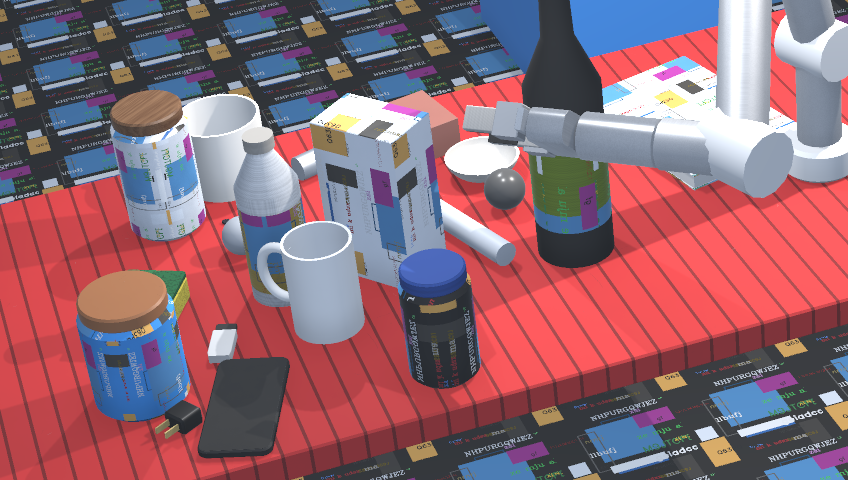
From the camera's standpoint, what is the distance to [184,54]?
13.860 ft

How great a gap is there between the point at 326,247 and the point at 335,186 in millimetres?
64

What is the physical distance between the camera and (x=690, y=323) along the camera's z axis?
6.808ft

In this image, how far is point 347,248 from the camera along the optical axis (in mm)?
2076

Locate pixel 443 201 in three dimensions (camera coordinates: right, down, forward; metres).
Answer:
(0.020, -0.039, 2.260)

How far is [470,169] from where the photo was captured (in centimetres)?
234.5

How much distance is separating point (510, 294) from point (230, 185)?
364 mm

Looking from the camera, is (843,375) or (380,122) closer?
(380,122)

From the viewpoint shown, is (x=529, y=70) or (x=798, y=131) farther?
(x=798, y=131)

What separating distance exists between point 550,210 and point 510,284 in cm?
8.3

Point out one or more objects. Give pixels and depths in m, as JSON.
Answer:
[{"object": "phone", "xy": [244, 408], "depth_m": 2.028}, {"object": "charger", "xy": [181, 419], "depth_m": 2.009}]

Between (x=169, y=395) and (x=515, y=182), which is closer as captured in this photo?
(x=169, y=395)

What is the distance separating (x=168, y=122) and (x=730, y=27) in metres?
0.628

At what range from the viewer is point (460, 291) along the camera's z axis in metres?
1.984

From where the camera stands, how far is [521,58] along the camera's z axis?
3.993 meters

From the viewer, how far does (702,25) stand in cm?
379.3

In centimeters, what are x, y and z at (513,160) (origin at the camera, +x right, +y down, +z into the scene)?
(9.3, -8.3, 231.6)

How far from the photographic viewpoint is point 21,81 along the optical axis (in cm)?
420.7
